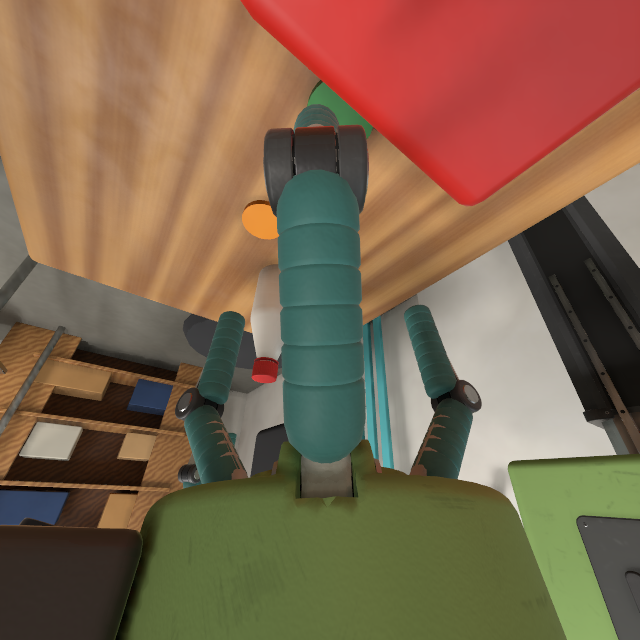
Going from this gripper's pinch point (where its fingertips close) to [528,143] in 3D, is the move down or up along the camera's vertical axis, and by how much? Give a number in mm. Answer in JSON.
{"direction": "up", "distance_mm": 64}

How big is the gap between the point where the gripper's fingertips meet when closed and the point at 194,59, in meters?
0.179

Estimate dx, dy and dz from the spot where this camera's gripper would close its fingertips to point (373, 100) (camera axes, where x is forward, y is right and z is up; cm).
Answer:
(-0.7, 2.3, 7.6)

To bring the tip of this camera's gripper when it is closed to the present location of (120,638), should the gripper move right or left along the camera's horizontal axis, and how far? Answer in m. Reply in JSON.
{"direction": "left", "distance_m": 0.028}

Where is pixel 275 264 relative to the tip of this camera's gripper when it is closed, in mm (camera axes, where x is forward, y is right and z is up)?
(210, -56, 46)

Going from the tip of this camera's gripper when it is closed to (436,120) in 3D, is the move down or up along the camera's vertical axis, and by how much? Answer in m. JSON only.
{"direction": "up", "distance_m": 0.070}

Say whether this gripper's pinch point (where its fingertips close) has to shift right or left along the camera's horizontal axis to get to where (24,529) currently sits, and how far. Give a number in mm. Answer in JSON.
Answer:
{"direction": "left", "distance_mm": 41}

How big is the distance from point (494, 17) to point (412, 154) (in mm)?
52

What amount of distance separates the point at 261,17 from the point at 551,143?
5.55 inches

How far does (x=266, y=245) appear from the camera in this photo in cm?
31.9

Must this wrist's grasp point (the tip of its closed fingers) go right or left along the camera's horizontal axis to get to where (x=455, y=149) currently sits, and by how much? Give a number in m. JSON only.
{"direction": "right", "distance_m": 0.067}

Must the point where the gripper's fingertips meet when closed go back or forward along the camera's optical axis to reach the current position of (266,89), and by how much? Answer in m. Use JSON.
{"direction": "forward", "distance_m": 0.064}

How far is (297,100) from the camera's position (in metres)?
0.200

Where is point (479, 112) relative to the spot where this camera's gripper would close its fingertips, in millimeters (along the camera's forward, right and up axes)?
(-5, 71, 72)

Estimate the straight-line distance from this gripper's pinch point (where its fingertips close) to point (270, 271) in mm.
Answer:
216

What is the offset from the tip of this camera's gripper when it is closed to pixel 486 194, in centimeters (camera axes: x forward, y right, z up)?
(2.9, 9.5, 5.0)

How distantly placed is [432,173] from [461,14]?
61mm

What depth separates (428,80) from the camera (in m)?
0.117

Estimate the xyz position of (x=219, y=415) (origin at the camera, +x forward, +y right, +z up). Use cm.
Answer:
(12.0, -4.3, -4.1)

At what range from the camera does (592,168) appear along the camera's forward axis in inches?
9.14
